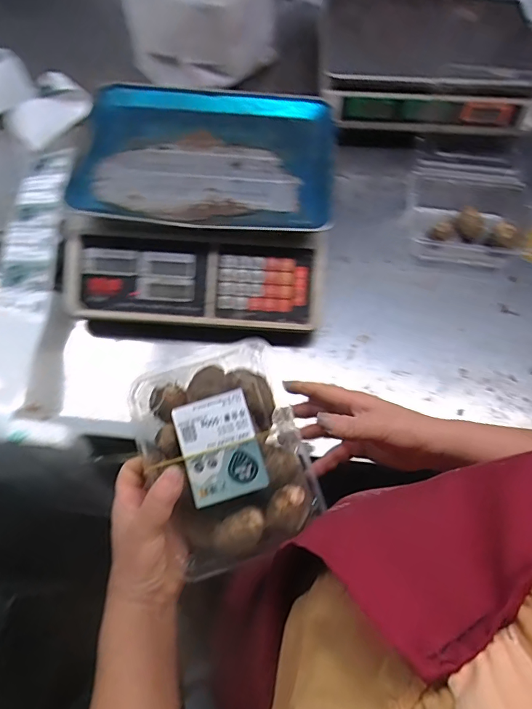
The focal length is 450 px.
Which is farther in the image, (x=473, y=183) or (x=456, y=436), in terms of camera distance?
(x=473, y=183)

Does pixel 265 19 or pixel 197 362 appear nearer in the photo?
pixel 197 362

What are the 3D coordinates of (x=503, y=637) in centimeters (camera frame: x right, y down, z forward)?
(8.6, 10.3, 16.2)

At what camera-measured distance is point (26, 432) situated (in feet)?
1.49

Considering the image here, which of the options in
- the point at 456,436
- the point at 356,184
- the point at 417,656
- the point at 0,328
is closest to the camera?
the point at 417,656

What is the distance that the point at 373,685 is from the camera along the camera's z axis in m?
0.18

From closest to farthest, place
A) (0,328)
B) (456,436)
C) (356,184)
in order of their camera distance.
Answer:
1. (456,436)
2. (0,328)
3. (356,184)

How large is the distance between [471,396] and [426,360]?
0.07m

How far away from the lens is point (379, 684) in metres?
0.18

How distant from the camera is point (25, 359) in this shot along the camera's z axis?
0.55 metres

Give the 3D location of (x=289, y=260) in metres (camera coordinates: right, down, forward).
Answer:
(0.028, -0.115, 0.548)

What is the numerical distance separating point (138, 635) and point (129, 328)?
0.36m

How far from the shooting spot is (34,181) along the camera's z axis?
0.58 m

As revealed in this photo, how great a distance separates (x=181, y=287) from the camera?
549 millimetres

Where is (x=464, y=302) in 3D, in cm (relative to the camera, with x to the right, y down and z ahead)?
(27.0, -7.1, 60.8)

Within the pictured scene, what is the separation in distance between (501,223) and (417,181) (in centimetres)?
13.1

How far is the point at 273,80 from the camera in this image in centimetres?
78.3

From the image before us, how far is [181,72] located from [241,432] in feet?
1.97

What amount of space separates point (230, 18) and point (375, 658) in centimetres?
71.9

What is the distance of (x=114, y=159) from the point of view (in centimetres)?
56.1

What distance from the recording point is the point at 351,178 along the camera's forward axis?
27.25 inches

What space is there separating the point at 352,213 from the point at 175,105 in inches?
11.21

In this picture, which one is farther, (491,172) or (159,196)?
(491,172)
